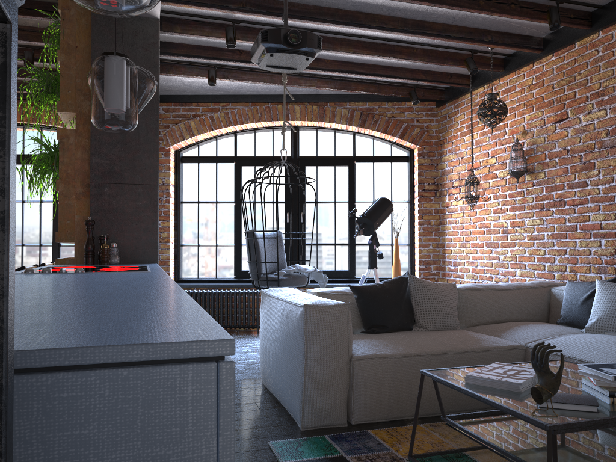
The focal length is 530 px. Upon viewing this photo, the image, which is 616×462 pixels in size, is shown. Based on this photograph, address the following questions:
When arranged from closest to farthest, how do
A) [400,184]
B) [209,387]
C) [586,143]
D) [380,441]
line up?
[209,387] < [380,441] < [586,143] < [400,184]

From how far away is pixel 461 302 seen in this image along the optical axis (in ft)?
12.7

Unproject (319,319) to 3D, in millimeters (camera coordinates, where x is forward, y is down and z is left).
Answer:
(2746, 439, -57)

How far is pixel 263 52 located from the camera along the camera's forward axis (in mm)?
3447

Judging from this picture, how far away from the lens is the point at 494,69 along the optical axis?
500cm

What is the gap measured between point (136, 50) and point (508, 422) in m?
2.98

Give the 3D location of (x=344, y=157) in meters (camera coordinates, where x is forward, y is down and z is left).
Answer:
(6.51, -0.94, -0.44)

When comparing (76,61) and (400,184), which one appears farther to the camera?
(400,184)

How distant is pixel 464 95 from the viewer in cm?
572

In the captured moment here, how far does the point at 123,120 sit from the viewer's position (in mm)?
2306

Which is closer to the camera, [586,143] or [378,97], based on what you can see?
[586,143]

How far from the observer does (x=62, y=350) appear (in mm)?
519

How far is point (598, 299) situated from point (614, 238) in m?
0.79

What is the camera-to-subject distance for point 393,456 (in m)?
2.38

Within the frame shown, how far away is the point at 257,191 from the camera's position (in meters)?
44.1

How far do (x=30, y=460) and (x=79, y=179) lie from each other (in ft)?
10.4

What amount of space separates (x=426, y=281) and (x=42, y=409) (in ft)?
10.6

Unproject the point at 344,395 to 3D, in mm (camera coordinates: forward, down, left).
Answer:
(2797, 844, -194)

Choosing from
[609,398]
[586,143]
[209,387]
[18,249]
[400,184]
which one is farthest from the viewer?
[400,184]

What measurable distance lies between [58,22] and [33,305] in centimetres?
337

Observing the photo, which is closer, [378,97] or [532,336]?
[532,336]

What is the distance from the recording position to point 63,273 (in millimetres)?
2076

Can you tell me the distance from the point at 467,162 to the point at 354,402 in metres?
3.60
